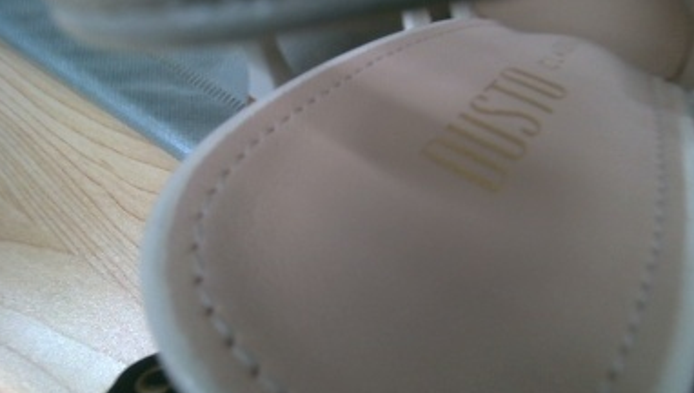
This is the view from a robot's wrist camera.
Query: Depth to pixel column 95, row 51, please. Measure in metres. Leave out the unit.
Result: 0.158
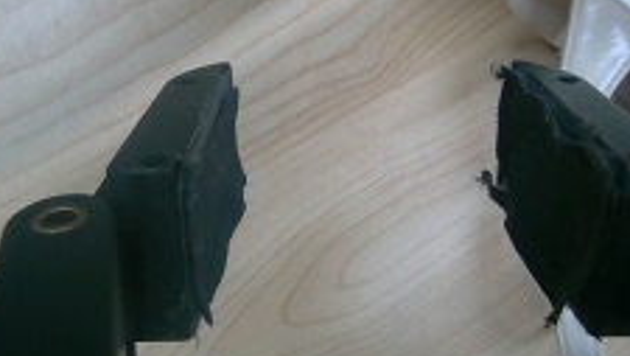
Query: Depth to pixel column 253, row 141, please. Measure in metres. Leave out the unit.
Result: 0.200
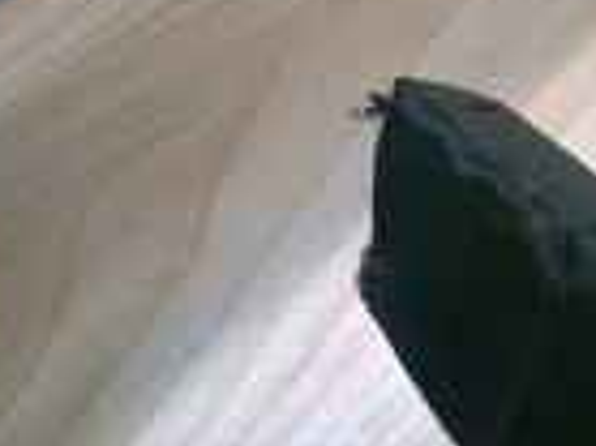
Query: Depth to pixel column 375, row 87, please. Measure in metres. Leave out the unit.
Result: 0.209
